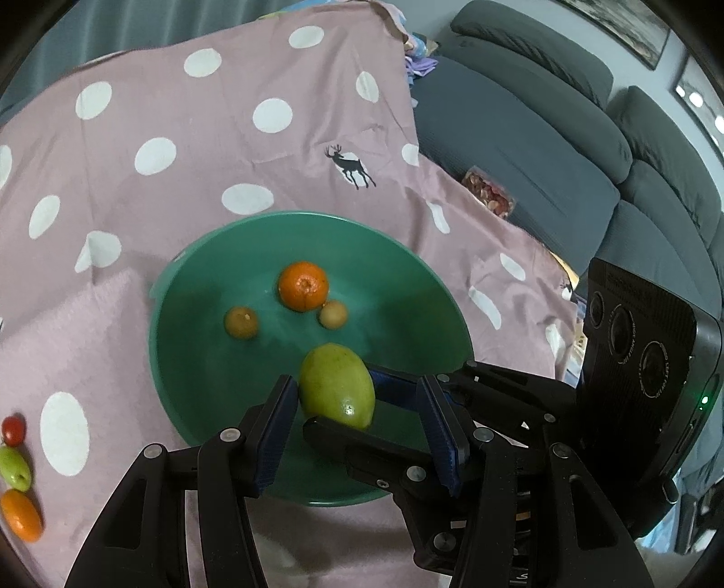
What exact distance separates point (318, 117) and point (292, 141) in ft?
0.217

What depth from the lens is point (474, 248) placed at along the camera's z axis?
0.456 m

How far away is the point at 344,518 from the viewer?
0.513 ft

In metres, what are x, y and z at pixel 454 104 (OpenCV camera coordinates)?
(0.230, -0.498, 0.515)

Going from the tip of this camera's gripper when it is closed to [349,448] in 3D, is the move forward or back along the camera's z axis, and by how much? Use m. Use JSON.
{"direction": "back", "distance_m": 0.036}

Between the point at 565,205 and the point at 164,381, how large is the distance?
2.446 feet

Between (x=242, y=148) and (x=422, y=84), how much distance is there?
0.500 m

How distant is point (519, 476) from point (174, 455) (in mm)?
109

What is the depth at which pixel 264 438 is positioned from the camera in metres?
0.077

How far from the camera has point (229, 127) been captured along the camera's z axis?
34.0 cm

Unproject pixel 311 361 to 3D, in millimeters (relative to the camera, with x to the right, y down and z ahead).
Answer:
(-21, 23, 121)

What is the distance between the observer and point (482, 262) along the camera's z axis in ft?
1.410

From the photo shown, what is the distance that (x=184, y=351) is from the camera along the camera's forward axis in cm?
15.8

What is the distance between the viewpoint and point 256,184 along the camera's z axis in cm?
33.6

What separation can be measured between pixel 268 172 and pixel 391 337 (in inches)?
11.71

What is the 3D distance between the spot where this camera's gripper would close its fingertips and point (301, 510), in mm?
110

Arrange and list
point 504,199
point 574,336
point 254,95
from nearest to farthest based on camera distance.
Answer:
point 254,95 < point 574,336 < point 504,199

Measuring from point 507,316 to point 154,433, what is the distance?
42.6 cm

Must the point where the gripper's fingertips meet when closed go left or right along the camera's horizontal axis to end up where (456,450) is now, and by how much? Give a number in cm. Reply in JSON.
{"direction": "right", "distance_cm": 2.9}

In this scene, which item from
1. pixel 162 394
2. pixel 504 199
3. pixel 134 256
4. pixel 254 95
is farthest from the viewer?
pixel 504 199

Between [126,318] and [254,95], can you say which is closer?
[126,318]

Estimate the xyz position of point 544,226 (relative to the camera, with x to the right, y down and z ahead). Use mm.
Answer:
(407, -182, 499)

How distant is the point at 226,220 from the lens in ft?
0.926

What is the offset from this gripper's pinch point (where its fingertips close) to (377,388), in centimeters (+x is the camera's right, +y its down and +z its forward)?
(0.9, 0.6, 0.8)

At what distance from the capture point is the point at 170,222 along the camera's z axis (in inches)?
10.06

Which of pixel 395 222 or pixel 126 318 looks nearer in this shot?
pixel 126 318

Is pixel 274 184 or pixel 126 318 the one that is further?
pixel 274 184
